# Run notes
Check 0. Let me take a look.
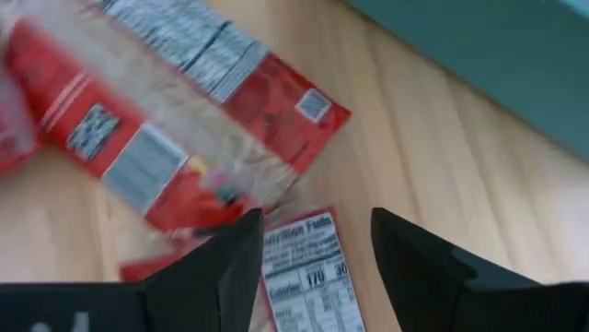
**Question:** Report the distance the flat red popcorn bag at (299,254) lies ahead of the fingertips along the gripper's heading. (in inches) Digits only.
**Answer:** 0.9

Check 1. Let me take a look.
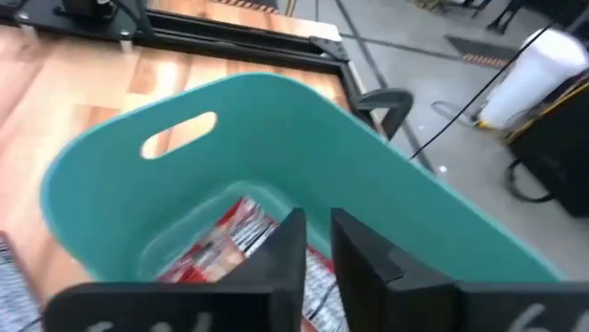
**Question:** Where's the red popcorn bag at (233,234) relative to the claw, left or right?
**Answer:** left

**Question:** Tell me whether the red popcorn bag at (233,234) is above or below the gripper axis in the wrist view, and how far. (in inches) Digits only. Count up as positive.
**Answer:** -2.7

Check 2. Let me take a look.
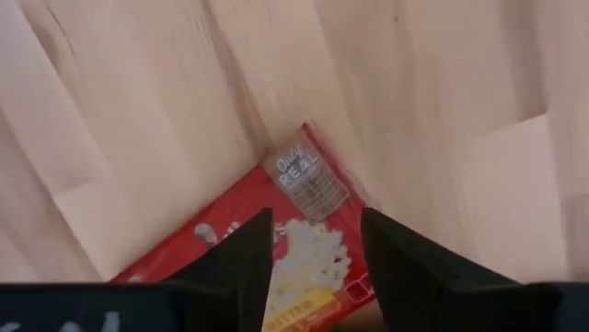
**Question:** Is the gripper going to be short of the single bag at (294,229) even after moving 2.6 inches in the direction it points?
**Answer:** No.

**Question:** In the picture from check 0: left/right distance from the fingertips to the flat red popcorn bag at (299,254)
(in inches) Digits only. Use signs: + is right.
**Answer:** -0.3

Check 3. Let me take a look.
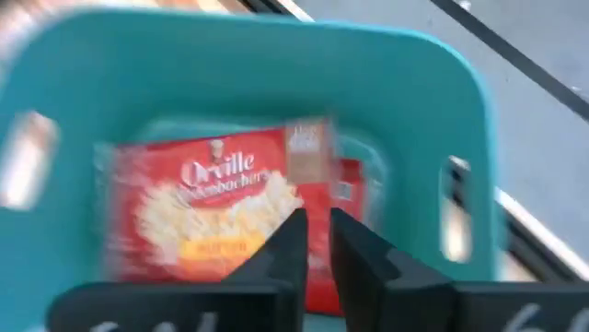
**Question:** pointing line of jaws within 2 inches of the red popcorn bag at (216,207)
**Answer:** No.

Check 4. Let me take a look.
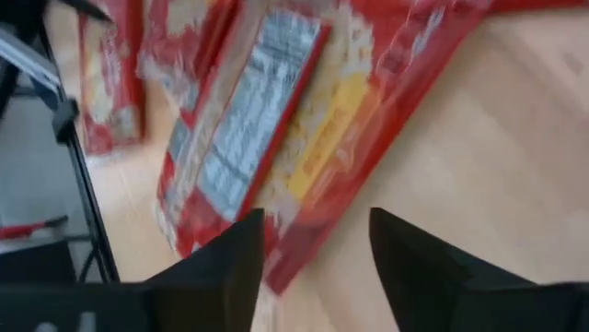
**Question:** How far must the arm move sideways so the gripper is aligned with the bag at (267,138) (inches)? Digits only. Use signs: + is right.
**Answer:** -0.9

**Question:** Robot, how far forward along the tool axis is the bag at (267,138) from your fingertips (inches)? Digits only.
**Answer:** 1.9

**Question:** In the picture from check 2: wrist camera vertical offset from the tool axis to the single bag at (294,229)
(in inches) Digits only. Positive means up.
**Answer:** -1.1

